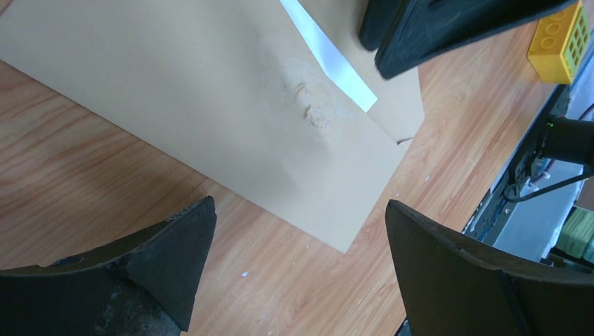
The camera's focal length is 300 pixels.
<question>I want to know how far the spot at pixel (262, 291) is from the camera. In mm, please. Leave out the unit.</question>
<answer>192</answer>
<question>How far does the camera sit from the spot at pixel (452, 179) (mm)? Leave out the unit.</question>
<answer>321</answer>
<question>what depth is the spot at pixel (113, 135) at
In mm, please. Leave out the unit.</question>
<answer>119</answer>
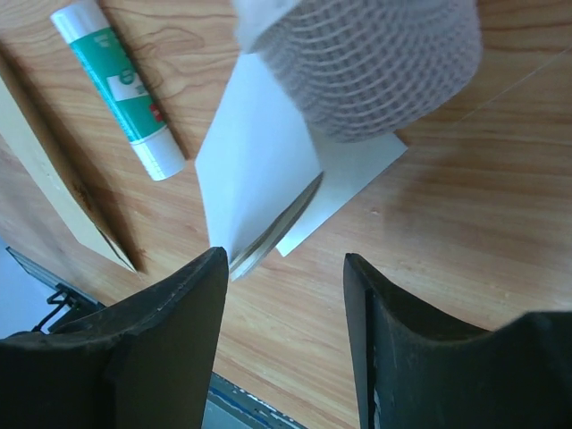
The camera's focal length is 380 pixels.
<question>I want to know how far the spot at pixel (291, 306) is from the camera. In mm, please. Leave out the unit.</question>
<answer>241</answer>
<question>How far does the camera sit from the spot at pixel (11, 202) (mm)? Leave out the unit.</question>
<answer>523</answer>
<question>what depth is the spot at pixel (179, 98) at
In mm, please. Leave out the unit.</question>
<answer>178</answer>
